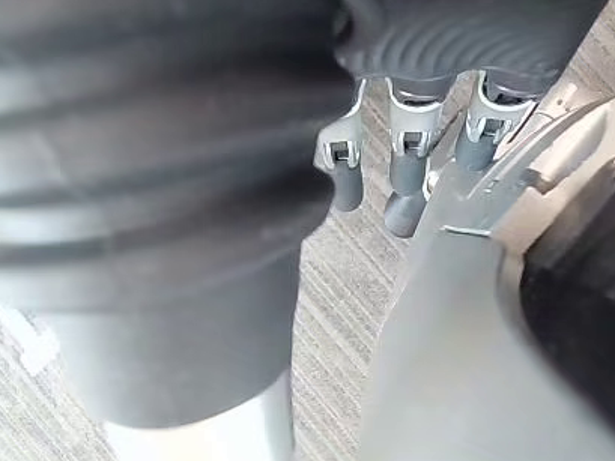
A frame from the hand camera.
In camera coordinates, pixel (481, 38) has a depth of 80mm.
In camera coordinates, pixel (315, 344) has a depth of 654mm.
The z-distance from the camera to pixel (110, 358) is 57mm.
The distance from the camera to pixel (354, 222) is 602mm.
From the viewpoint of this photo, pixel (609, 69) is 489mm away.
The real-world distance between pixel (481, 38) and pixel (411, 32) is approximately 15mm.
The camera sees pixel (411, 32) at a depth of 74mm.
The distance between the lens and pixel (179, 434) is 61mm.
